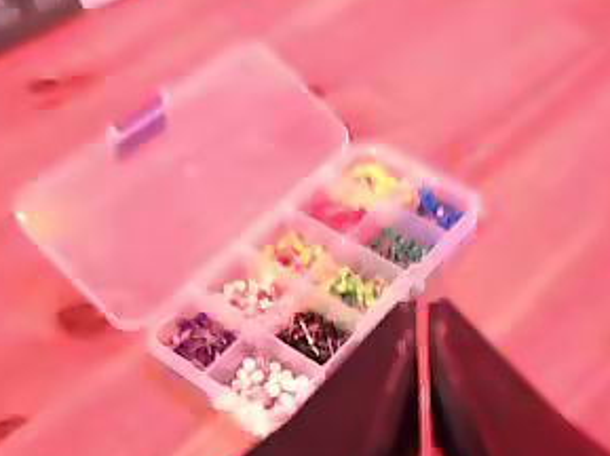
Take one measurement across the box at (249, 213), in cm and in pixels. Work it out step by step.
Physical size ≈ 12.2 cm
Opposite edges: (132, 331), (341, 122)
Apparent size = sqrt((341 - 132)^2 + (331 - 122)^2) = 296 px
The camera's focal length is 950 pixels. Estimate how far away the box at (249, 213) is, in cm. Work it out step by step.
Depth = focal length * physical size / apparent size = 950 * 12.2 / 296 = 39.2 cm
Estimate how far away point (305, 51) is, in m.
0.480
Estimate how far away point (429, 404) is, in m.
0.118
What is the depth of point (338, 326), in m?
0.340
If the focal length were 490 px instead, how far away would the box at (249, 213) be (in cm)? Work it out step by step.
Depth = focal length * physical size / apparent size = 490 * 12.2 / 296 = 20.2 cm
